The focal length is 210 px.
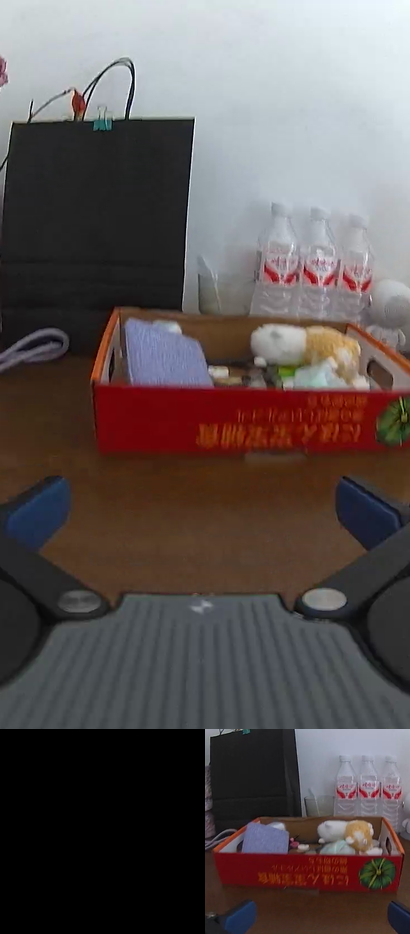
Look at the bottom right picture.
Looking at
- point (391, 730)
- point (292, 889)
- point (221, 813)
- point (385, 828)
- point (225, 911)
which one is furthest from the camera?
point (221, 813)

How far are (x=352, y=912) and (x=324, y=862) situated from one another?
0.087 m

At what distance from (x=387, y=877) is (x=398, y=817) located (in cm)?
30.4

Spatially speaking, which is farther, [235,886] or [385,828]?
[385,828]

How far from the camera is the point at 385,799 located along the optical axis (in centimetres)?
54.9

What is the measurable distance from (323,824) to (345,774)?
0.576 ft

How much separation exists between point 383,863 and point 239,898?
0.807ft

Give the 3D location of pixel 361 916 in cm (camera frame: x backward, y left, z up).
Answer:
(-28.1, -7.6, -12.0)

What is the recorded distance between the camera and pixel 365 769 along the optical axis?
55.4cm

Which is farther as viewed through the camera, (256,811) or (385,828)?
(256,811)

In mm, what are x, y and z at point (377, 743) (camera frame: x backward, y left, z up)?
(-558, -195, 258)

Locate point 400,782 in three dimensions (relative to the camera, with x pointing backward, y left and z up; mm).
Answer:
(-532, -249, 138)

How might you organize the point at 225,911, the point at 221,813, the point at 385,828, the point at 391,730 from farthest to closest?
the point at 221,813 → the point at 391,730 → the point at 385,828 → the point at 225,911

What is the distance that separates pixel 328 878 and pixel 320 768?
39.2 cm

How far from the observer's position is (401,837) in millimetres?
564

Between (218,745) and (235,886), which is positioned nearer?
(235,886)

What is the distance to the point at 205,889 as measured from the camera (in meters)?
0.373

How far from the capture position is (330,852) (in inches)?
14.52

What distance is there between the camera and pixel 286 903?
0.324m

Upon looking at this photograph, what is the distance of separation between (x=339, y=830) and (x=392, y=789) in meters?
0.203

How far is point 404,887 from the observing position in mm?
337

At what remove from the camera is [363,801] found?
0.566 meters

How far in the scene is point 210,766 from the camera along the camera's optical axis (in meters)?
0.586
